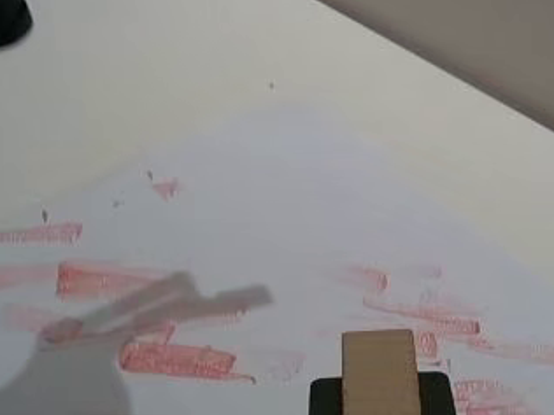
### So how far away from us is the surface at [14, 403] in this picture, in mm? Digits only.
249

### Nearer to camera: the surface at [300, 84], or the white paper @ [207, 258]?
white paper @ [207, 258]

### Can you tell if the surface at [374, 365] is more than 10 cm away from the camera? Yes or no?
yes

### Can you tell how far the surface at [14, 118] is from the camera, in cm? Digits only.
36.2

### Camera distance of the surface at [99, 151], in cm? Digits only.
34.2

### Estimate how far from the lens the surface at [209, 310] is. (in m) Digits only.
0.272

